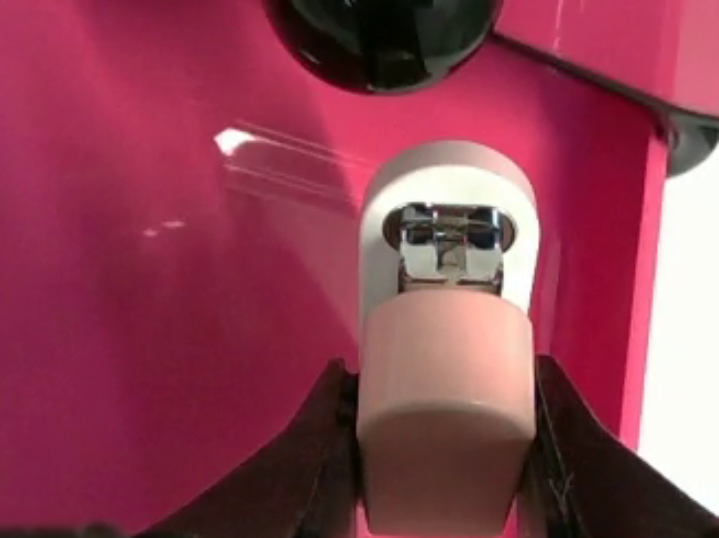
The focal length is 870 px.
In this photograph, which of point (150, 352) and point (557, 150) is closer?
point (150, 352)

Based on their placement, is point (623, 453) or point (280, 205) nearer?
point (623, 453)

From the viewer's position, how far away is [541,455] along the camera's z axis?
0.10 meters

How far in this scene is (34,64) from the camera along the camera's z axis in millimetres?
171

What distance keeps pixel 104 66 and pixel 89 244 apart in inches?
1.41

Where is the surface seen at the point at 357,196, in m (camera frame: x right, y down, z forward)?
(0.000, -0.016, 0.194)

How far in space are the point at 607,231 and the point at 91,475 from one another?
0.382ft

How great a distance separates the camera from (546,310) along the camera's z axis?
0.20 metres

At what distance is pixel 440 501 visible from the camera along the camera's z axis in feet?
0.39

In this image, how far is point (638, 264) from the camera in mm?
177

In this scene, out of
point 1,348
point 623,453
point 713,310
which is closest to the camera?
point 623,453

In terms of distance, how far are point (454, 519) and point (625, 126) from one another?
103 mm

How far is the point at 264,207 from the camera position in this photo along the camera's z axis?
0.611 ft

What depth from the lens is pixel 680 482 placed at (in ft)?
0.74

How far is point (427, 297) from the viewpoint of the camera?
0.11 m

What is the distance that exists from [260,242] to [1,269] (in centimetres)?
4.9

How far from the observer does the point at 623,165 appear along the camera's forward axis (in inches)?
7.32

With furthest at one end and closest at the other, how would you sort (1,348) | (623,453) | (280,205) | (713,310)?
(713,310) > (280,205) > (1,348) > (623,453)

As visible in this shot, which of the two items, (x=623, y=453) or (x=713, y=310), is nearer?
(x=623, y=453)

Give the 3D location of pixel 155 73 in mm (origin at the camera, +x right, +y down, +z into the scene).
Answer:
(-41, -40, 180)

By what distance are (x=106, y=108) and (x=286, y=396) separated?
0.07 metres

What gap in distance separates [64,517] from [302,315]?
0.06 meters

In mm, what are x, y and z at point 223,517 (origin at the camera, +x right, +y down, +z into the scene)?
(-13, 24, 85)
